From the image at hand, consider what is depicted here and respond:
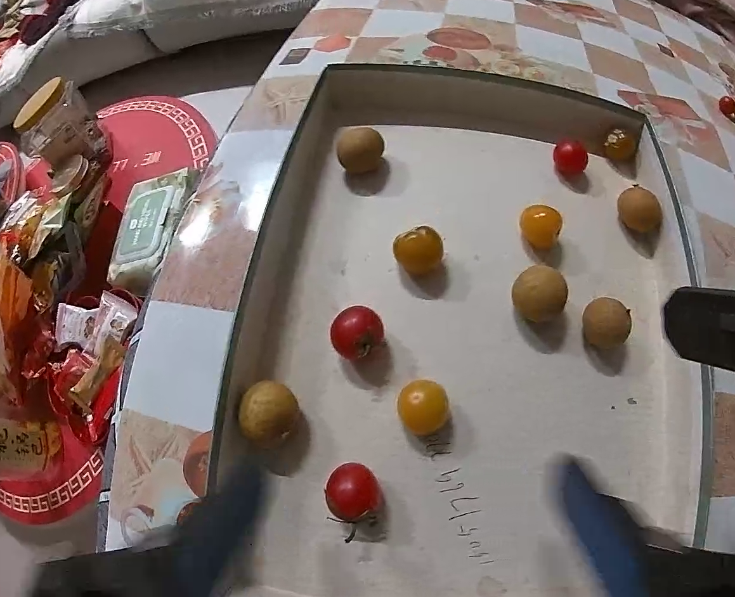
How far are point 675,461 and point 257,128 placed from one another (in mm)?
315

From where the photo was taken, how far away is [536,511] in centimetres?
13.8

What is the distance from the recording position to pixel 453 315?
176 millimetres

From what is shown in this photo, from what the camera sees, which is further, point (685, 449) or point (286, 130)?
point (286, 130)

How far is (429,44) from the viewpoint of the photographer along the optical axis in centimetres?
26.9

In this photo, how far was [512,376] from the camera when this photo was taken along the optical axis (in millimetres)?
162

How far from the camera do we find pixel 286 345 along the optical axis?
0.588 feet

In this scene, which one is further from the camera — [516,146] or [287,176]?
[516,146]

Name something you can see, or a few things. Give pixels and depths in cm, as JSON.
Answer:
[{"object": "shallow white tray", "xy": [469, 589], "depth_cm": 12.8}, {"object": "wipes pack", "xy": [149, 229], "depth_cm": 38.9}, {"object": "red tomato", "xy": [352, 490], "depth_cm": 13.3}]

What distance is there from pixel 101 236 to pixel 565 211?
0.50 m

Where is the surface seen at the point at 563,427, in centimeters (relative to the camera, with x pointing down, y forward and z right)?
(5.6, 15.1, 8.7)

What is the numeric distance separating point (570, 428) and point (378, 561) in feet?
0.34

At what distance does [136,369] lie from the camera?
0.19m

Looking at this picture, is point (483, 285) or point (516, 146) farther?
point (516, 146)

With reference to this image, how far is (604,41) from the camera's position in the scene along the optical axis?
0.899ft

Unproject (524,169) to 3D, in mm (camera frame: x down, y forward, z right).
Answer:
(-78, 209, 90)

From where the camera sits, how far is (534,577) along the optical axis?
4.99 inches

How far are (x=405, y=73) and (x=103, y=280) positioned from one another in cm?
39.5
